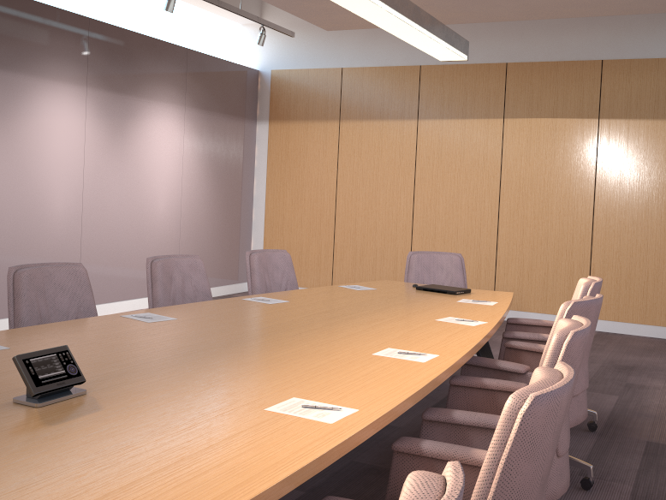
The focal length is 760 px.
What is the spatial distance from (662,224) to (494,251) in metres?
1.89

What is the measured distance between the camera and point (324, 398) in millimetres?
2414

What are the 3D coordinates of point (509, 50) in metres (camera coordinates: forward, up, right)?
(8.78, 2.34, 2.08)

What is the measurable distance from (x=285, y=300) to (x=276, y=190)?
19.5 ft

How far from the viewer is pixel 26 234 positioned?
23.5ft

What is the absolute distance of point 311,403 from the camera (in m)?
2.34

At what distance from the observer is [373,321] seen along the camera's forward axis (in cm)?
392

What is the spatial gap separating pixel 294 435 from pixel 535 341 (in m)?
2.76

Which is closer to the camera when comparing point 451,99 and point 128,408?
point 128,408

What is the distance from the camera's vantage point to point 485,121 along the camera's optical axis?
895 cm

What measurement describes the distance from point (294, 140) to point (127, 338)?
23.5ft

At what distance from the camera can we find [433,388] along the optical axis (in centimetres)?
273

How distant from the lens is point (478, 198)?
29.6ft

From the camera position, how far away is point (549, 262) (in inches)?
342

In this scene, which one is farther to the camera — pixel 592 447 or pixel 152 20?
pixel 152 20

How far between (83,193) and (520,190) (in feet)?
15.9

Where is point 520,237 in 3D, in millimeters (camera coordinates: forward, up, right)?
(8824, 145, 2194)

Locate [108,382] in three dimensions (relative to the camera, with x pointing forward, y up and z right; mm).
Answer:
(2510, -427, -727)

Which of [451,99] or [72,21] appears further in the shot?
[451,99]

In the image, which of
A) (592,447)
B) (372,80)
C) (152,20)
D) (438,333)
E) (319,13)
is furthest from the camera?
(372,80)

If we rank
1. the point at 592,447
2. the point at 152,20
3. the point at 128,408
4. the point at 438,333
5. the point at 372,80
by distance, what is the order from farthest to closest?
the point at 372,80, the point at 152,20, the point at 592,447, the point at 438,333, the point at 128,408

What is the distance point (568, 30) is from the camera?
8.46 metres

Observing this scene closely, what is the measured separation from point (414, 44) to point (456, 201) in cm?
441
